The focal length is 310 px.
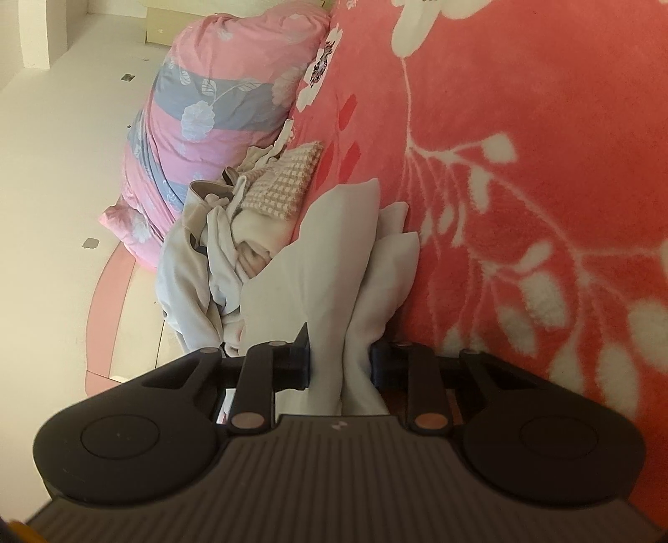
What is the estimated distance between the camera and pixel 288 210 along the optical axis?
0.384m

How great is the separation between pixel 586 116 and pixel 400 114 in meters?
0.157

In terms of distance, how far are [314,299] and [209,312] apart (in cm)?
42.8

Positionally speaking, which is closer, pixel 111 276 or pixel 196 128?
pixel 196 128

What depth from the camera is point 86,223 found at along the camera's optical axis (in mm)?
1094

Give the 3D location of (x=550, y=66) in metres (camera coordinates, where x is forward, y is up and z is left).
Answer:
(0.088, 0.079, -0.088)

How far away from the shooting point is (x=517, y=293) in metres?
0.092

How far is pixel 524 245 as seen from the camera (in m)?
0.094

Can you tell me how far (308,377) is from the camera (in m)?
0.095

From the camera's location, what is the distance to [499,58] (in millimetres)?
119

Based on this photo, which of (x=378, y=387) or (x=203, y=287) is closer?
(x=378, y=387)

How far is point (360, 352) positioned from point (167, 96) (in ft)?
3.005

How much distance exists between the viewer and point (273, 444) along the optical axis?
5.0 centimetres

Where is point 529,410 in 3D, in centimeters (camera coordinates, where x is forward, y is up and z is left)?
(5.2, -3.4, -4.2)

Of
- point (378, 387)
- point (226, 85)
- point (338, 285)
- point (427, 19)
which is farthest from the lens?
point (226, 85)

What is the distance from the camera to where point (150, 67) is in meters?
1.561

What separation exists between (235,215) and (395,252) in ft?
1.276

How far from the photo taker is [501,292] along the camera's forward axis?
0.325 feet

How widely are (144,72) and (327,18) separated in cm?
163.5

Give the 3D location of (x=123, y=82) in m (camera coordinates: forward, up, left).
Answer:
(1.437, 1.147, 1.408)

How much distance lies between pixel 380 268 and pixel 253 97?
73.2 centimetres

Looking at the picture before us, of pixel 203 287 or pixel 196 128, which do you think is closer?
pixel 203 287

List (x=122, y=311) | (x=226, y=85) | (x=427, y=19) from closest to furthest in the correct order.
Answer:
(x=427, y=19)
(x=226, y=85)
(x=122, y=311)
